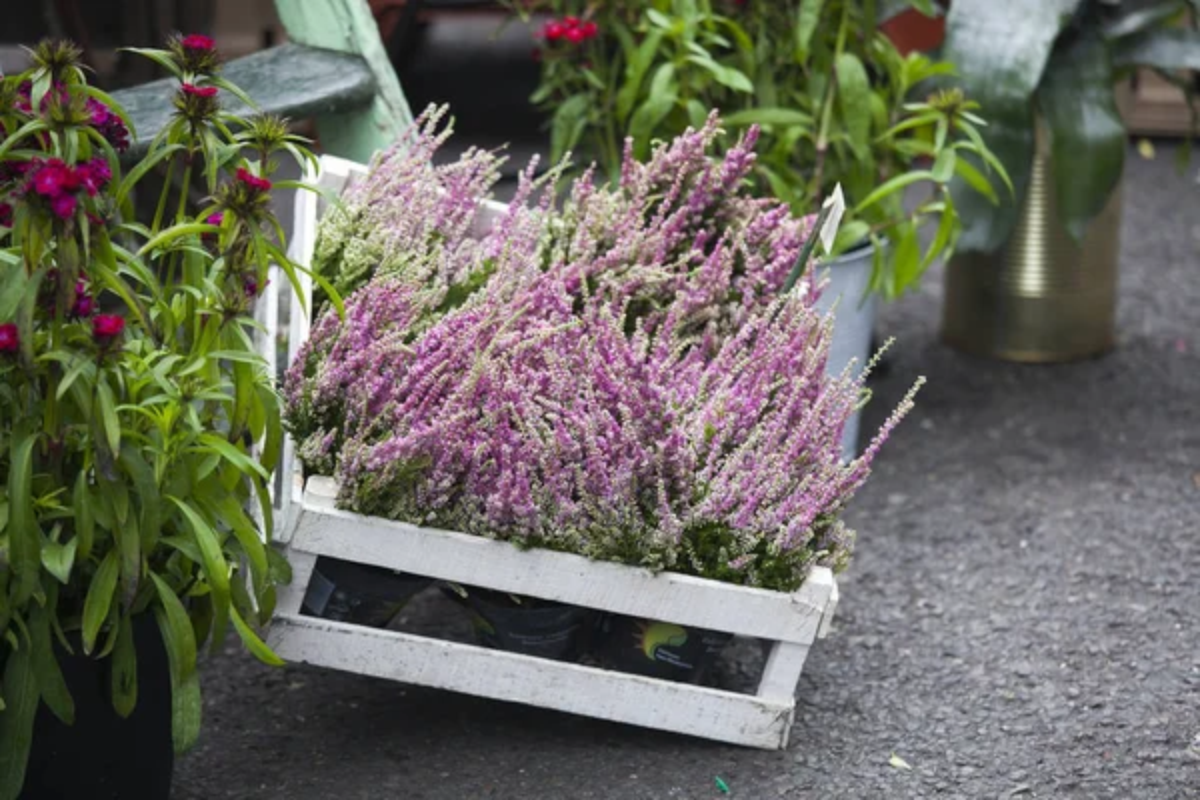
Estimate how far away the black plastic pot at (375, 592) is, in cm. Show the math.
Opposite edges: (315, 562), (431, 585)
Real span ~ 15.7 cm
Span in pixels = sqrt((431 - 315)**2 + (585 - 562)**2) = 118 px
Focal length ~ 1540 px
Distance from the camera = focal length * real span / span in pixels = 1540 * 15.7 / 118 = 204.9 cm
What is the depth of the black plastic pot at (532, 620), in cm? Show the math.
Opposite edges: (462, 602), (584, 624)
Real span ~ 16.5 cm
Span in pixels = sqrt((584 - 462)**2 + (624 - 602)**2) = 124 px
Distance from the camera = focal length * real span / span in pixels = 1540 * 16.5 / 124 = 204.9 cm
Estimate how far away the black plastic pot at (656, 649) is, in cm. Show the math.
Opposite edges: (599, 639), (717, 659)
Real span ~ 16.1 cm
Span in pixels = sqrt((717 - 599)**2 + (659 - 639)**2) = 120 px
Distance from the camera = focal length * real span / span in pixels = 1540 * 16.1 / 120 = 206.6 cm
